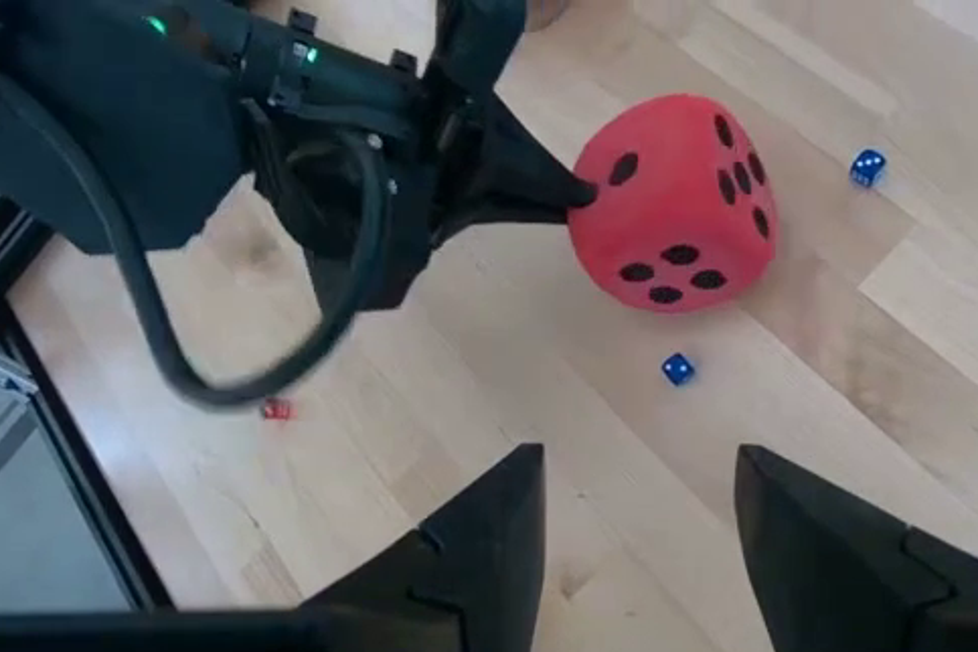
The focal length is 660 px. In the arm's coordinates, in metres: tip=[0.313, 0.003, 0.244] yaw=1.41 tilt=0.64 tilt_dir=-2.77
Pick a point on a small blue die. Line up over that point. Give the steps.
Small blue die: at (869, 163)
Where the gripper would land: (779, 479)
Error right in the picture ≈ 0.055 m
Error up in the picture ≈ 0.165 m
Picture right, in the arm's axes = (cos(yaw), sin(yaw)) = (cos(1.41), sin(1.41)) = (0.160, 0.987)
Picture up, in the arm's axes = (-sin(yaw), cos(yaw)) = (-0.987, 0.160)
Move = error right * picture right + error up * picture up = 0.055 * (0.160, 0.987) + 0.165 * (-0.987, 0.160) = (-0.154, 0.081) m
New position = tip + move = (0.313, 0.003) + (-0.154, 0.081) = (0.159, 0.084) m
Length of the move = sqrt((-0.154)^2 + 0.081^2) = 0.174 m
Already lined up (within 0.02 m)? 0.174 >= 0.02, so no
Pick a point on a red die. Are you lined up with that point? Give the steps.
Red die: at (677, 229)
Where the gripper would land: (779, 479)
Error right in the picture ≈ -0.032 m
Error up in the picture ≈ 0.110 m
Picture right, in the arm's axes = (cos(yaw), sin(yaw)) = (cos(1.41), sin(1.41)) = (0.160, 0.987)
Picture up, in the arm's axes = (-sin(yaw), cos(yaw)) = (-0.987, 0.160)
Move = error right * picture right + error up * picture up = -0.032 * (0.160, 0.987) + 0.110 * (-0.987, 0.160) = (-0.114, -0.014) m
New position = tip + move = (0.313, 0.003) + (-0.114, -0.014) = (0.199, -0.011) m
Length of the move = sqrt((-0.114)^2 + (-0.014)^2) = 0.115 m
Lined up (within 0.02 m)? 0.115 >= 0.02, so no
